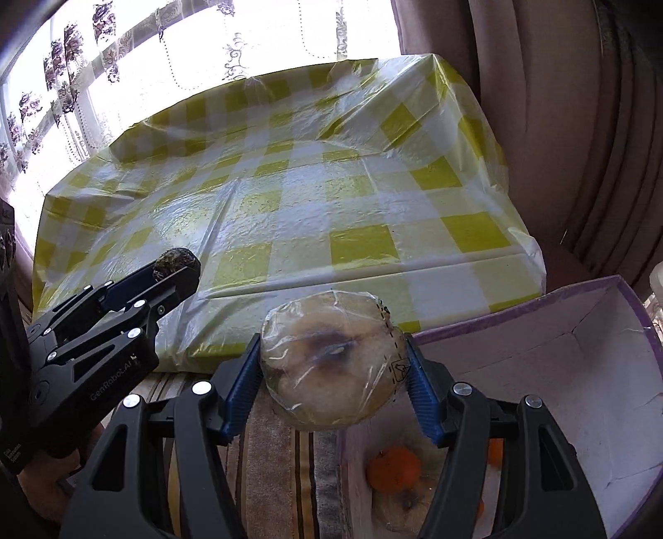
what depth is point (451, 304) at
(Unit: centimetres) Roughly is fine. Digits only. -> 17
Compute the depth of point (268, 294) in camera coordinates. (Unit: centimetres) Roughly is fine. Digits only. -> 20
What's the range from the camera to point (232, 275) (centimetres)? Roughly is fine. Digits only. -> 23
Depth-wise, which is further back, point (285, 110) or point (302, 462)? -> point (285, 110)
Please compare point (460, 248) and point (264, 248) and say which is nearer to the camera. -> point (460, 248)
